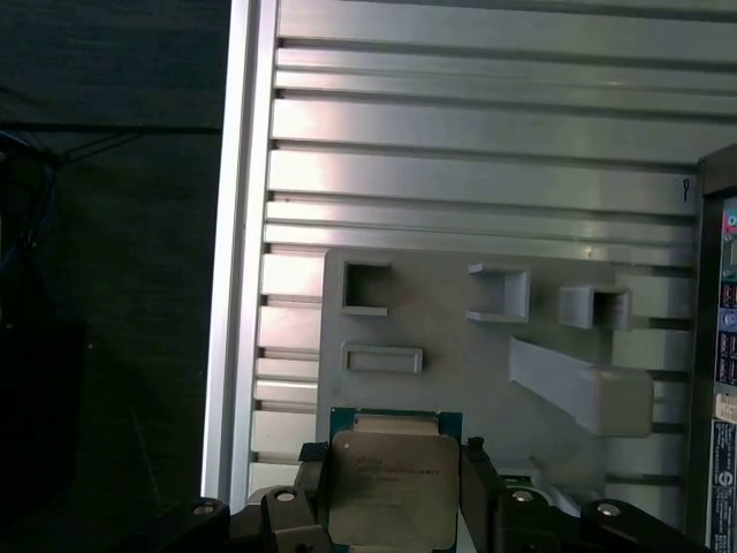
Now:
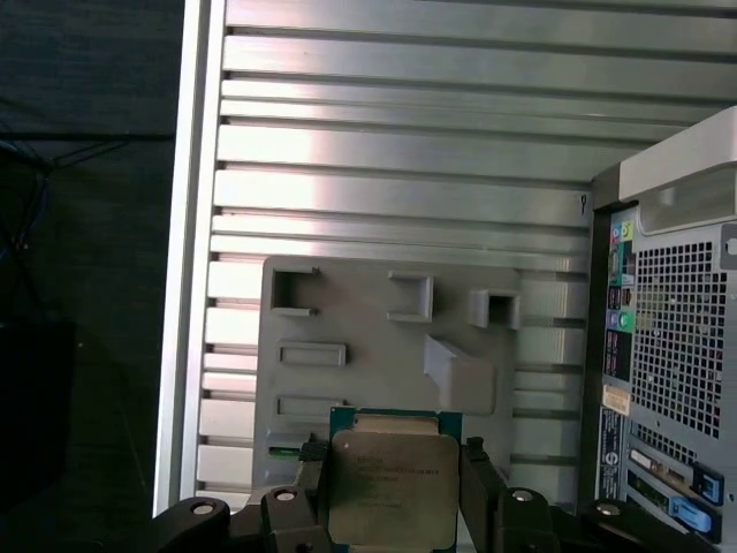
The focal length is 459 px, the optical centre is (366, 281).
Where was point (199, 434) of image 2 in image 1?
[251, 451]
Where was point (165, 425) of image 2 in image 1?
[212, 440]
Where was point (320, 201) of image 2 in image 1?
[390, 185]
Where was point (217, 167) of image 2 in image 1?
[270, 147]
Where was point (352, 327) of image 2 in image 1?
[428, 329]
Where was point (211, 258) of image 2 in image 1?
[264, 250]
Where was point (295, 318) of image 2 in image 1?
[365, 318]
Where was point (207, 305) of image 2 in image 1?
[260, 304]
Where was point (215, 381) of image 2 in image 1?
[268, 390]
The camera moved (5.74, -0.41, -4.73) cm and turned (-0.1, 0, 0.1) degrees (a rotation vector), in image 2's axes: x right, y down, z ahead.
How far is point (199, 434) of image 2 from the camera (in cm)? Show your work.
Same point in image 1: (251, 451)
Lens distortion: small
Without the rotation = (251, 451) rotated by (0.1, 0, -0.1) degrees = (251, 450)
Disparity in x = 251 − 199 = 52 px
Pixels from centre = 251 − 366 = -115 px
Depth = (focal length × move right − pixels from centre × move ahead) / disparity = (459 × 5.74 − (-115) × (-4.73)) / 52 = (2634.66 − 543.95) / 52 = 2090.71 / 52 = 40.2 cm
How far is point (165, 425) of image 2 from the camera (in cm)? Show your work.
Same point in image 1: (212, 440)
Lens distortion: small
Without the rotation = (212, 440) rotated by (0.1, 0, -0.1) degrees = (212, 439)
Disparity in x = 212 − 165 = 47 px
Pixels from centre = 212 − 366 = -154 px
Depth = (focal length × move right − pixels from centre × move ahead) / disparity = (459 × 5.74 − (-154) × (-4.73)) / 47 = (2634.66 − 728.42) / 47 = 1906.24 / 47 = 40.6 cm
